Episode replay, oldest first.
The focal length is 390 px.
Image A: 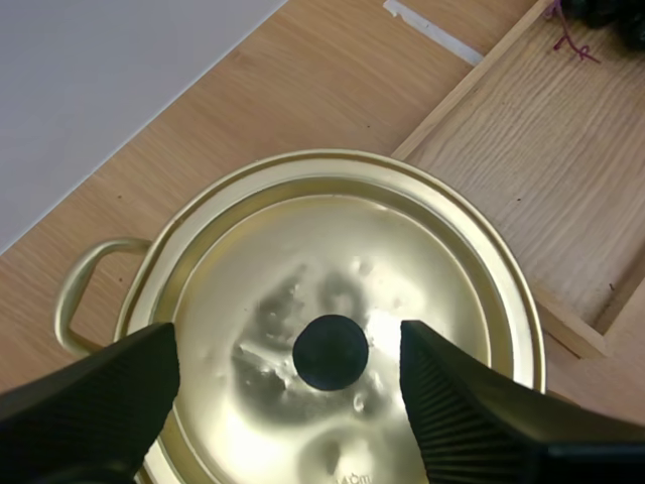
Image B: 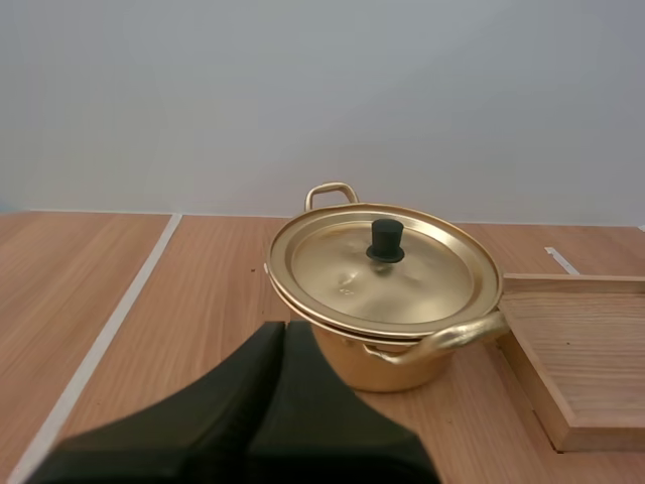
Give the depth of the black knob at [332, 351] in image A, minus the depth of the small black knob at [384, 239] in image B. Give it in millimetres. -125 millimeters
